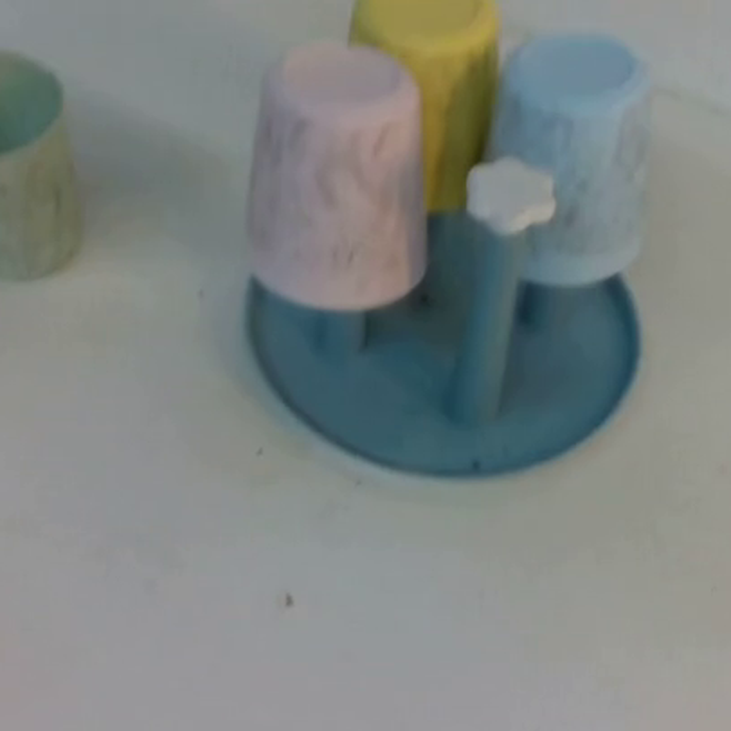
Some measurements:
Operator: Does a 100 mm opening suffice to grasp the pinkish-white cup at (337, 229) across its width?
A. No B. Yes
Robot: B
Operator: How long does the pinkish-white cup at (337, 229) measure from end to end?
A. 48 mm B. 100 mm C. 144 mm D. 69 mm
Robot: B
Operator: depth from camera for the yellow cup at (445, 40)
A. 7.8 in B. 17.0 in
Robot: B
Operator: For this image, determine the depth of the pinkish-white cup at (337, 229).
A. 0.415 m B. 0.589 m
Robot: A
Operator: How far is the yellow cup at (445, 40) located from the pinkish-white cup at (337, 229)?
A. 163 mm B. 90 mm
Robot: B
